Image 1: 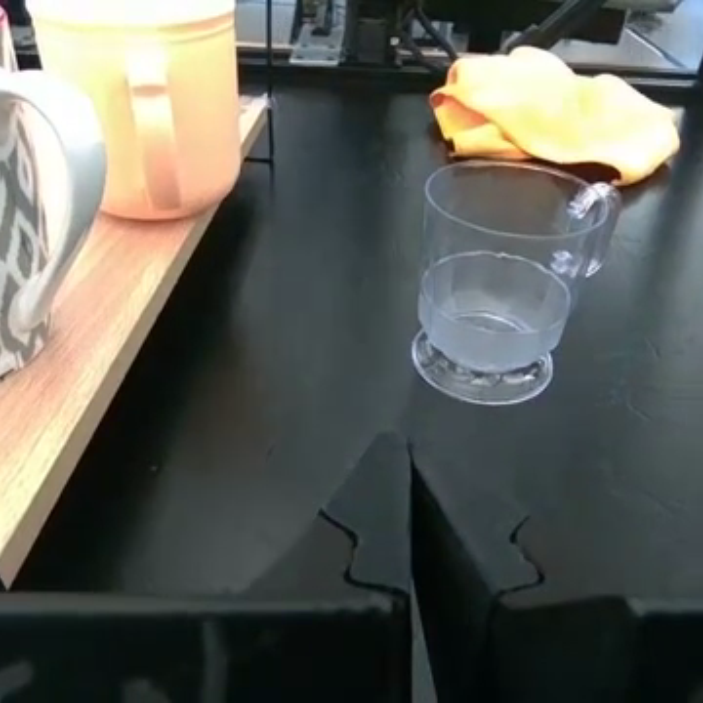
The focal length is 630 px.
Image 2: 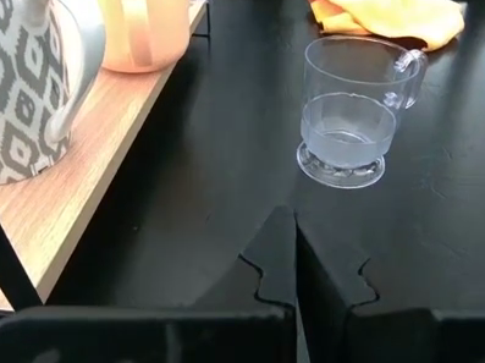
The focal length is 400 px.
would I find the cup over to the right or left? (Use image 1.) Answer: right
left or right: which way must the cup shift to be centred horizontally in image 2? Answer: left
